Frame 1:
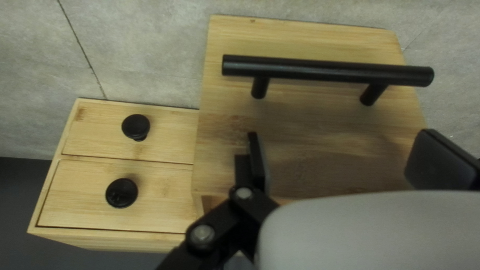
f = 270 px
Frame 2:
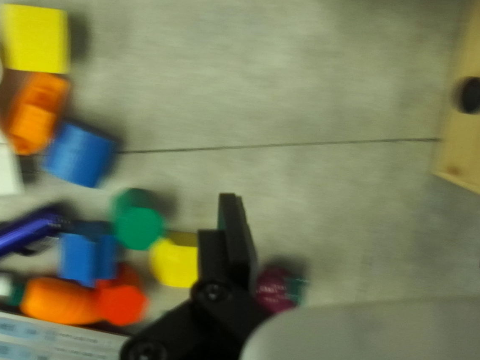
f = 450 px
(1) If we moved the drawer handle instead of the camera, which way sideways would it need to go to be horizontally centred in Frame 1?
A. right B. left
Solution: A.
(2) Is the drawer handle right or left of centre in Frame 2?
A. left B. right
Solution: B.
